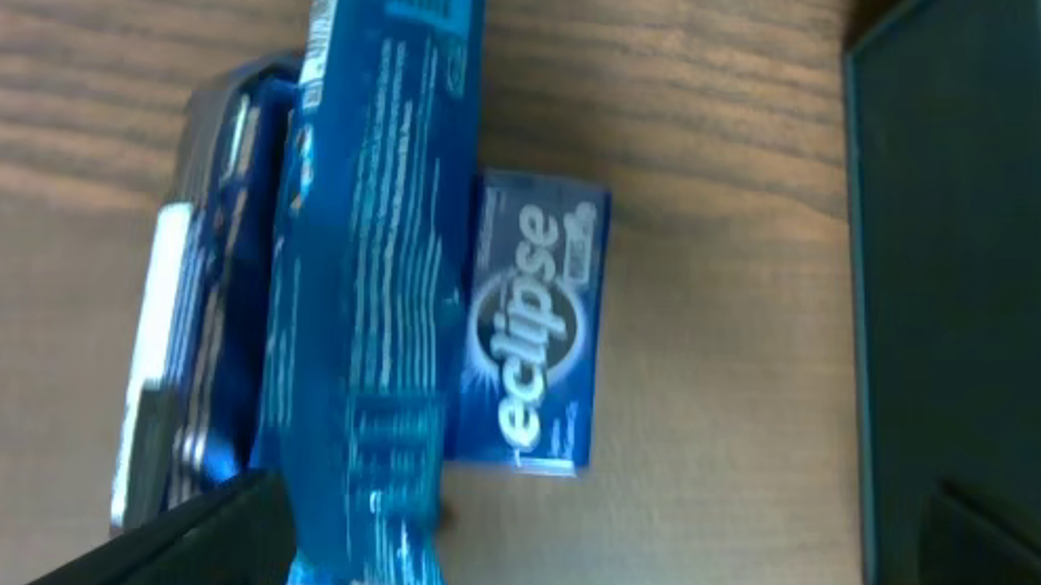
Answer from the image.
**In the frame, is the long blue wrapper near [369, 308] to the right or to the left of the blue Eclipse gum pack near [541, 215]?
1: right 2: left**
2

**For moving the long blue wrapper to the blue Eclipse gum pack, state the direction in the image: up or down.
1: up 2: down**
1

**Is the width of the blue Eclipse gum pack larger than 0.7 inches?
1: Yes 2: No**
1

